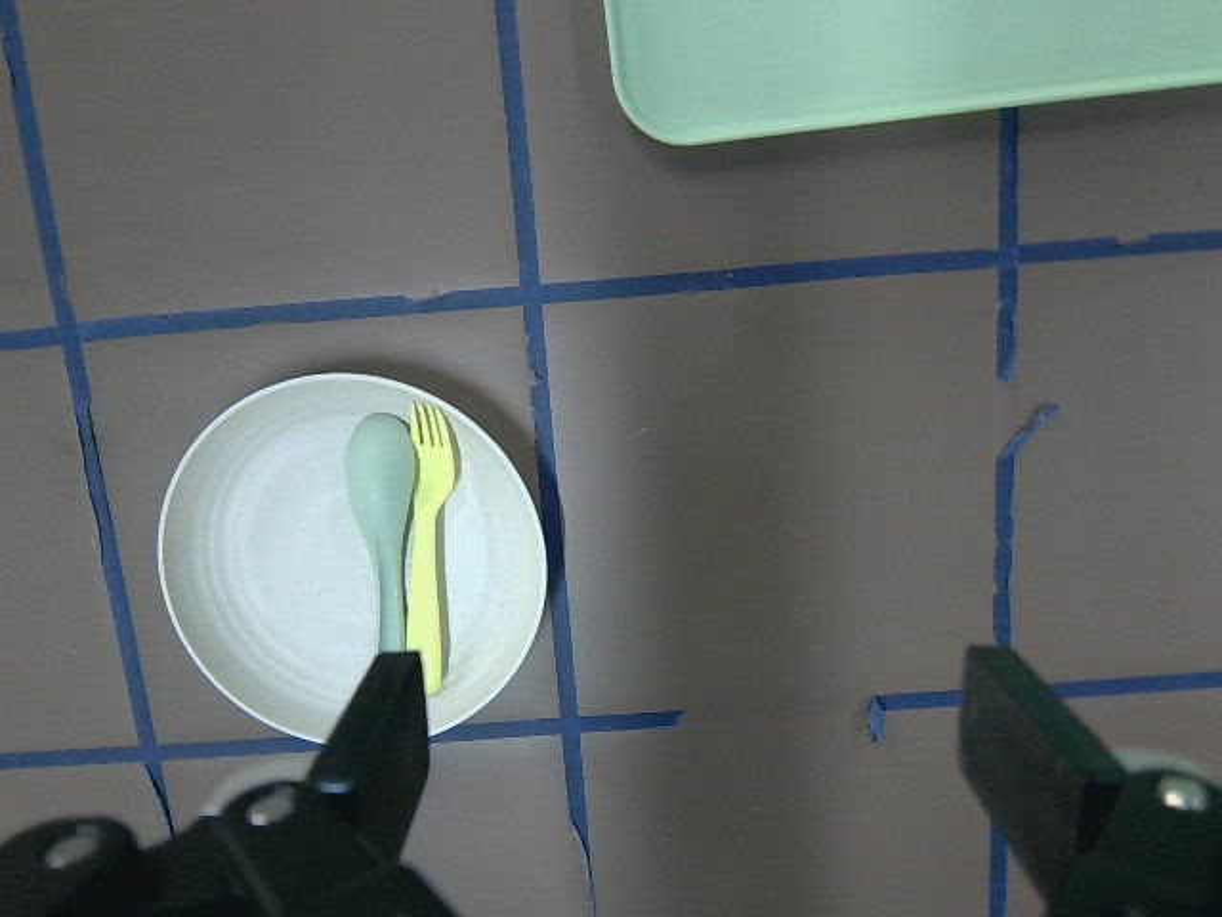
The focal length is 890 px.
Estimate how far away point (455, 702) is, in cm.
47.7
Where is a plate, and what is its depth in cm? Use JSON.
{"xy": [270, 591], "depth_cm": 48.5}
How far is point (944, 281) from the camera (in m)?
0.448
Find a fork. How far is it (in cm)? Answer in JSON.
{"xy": [430, 430], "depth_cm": 45.7}
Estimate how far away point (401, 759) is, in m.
0.129
